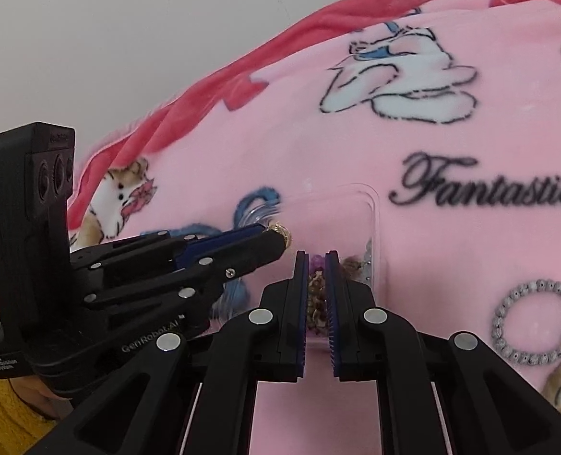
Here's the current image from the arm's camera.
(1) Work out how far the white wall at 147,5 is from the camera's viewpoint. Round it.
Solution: 46 cm
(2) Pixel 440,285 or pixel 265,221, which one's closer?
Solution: pixel 440,285
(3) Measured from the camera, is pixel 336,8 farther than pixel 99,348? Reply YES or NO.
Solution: YES
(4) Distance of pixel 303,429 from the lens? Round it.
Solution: 16 cm
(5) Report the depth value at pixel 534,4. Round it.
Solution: 24 cm
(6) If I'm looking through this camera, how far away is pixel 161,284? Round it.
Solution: 12 cm
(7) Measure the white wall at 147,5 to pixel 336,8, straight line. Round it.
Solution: 41 cm
